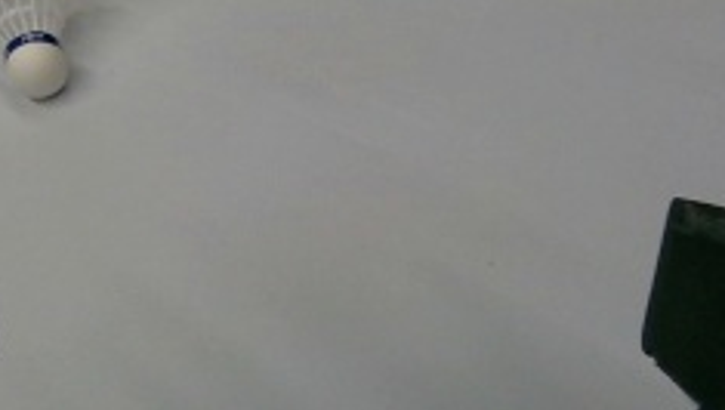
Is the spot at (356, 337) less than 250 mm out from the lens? Yes
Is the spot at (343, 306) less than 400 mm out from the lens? Yes
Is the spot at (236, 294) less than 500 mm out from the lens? Yes
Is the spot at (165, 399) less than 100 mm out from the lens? No
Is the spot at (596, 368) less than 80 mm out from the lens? No
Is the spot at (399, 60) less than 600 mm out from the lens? Yes
